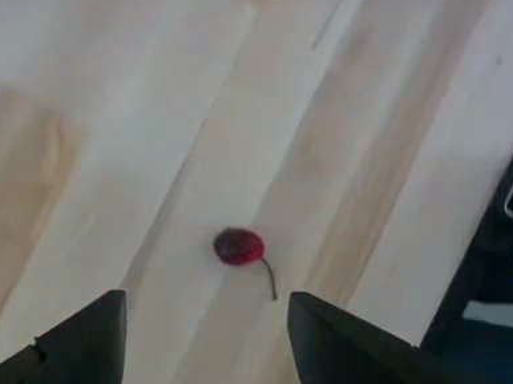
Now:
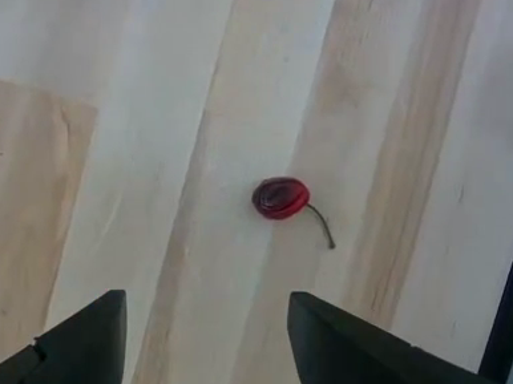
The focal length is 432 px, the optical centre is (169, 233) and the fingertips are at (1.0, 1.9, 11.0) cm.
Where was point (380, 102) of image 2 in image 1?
[339, 180]
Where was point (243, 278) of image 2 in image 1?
[191, 312]
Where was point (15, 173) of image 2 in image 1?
[1, 173]
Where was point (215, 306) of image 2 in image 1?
[160, 333]
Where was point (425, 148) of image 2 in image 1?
[370, 226]
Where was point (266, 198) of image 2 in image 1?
[226, 244]
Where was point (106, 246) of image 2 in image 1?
[73, 258]
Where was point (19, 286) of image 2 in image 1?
out of view
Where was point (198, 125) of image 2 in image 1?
[179, 166]
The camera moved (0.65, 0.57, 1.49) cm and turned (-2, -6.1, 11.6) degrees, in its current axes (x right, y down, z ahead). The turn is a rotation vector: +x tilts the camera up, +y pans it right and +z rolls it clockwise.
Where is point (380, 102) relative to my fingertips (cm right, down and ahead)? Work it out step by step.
Same point in image 1: (339, 180)
Lens distortion: small
With the camera's turn undone = (339, 180) rotated by (2, 6.1, -11.6) degrees = (379, 122)
Parallax in y = 122 - 102 = 20 px
Pixels from centre = 122 - 233 = -111 px
Depth = (focal length · move down - pixels from centre · move ahead) / parallax = (432 · 0.57 - (-111) · 1.49) / 20 = (246.24 - (-165.39)) / 20 = 411.63 / 20 = 20.6 cm
Right of the camera = (x - centre x) · depth / focal length = (380 - 169) · 20.6 / 432 = 10.1 cm
Down from the camera = (y - centre y) · depth / focal length = (102 - 233) · 20.6 / 432 = -6.2 cm
From the fingertips = (right, down, depth) - fingertips = (10.1, -6.2, 20.6) - (1.0, 1.9, 11.0) = (9.1, -8.1, 9.6) cm
Between the fingers? no
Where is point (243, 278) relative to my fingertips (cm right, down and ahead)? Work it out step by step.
Same point in image 1: (191, 312)
Lens distortion: small
With the camera's turn undone = (191, 312) rotated by (2, 6.1, -11.6) degrees = (251, 287)
Parallax in y = 287 - 278 = 9 px, too small to triangulate
Depth ≈ 20.1 cm
Right of the camera = (x - centre x) · depth / focal length = (243 - 169) · 20.1 / 432 = 3.4 cm
Down from the camera = (y - centre y) · depth / focal length = (278 - 233) · 20.1 / 432 = 2.1 cm
From the fingertips = (right, down, depth) - fingertips = (3.4, 2.1, 20.1) - (1.0, 1.9, 11.0) = (2.4, 0.2, 9.1) cm
Between the fingers? no
